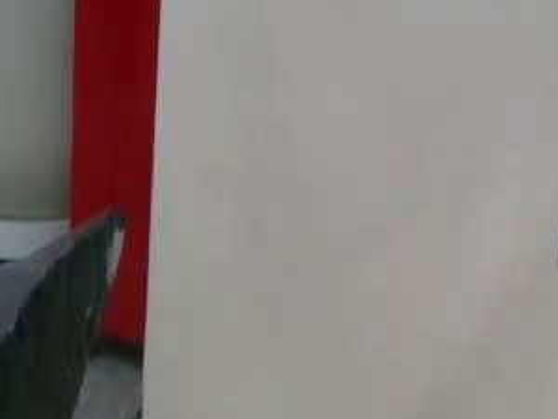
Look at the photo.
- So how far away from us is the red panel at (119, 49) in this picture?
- The depth is 71.5 cm.
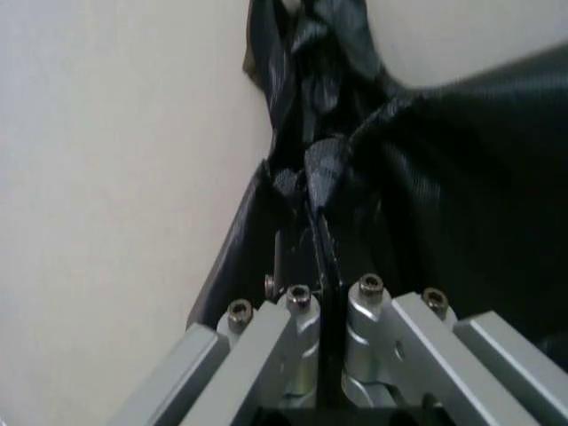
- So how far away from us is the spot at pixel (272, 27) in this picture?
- The depth is 12.8 cm.
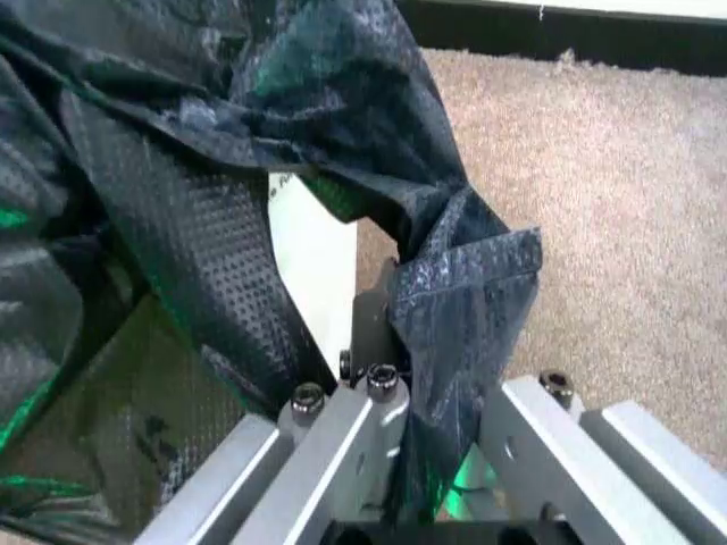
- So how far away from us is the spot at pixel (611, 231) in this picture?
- The depth is 35.9 cm.
